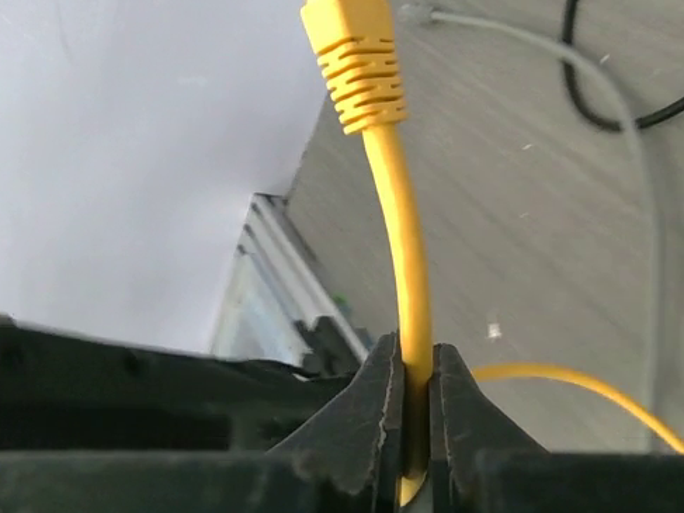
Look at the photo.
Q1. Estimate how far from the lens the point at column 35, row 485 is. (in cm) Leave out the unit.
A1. 3.6

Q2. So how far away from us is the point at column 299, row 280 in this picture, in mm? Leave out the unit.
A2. 649

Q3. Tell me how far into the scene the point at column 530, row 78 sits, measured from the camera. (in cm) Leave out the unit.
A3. 39.6

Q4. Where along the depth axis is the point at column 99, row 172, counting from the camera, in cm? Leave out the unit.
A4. 65.5

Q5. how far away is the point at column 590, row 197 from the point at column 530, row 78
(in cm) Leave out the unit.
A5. 9.8

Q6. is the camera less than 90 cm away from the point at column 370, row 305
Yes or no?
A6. yes

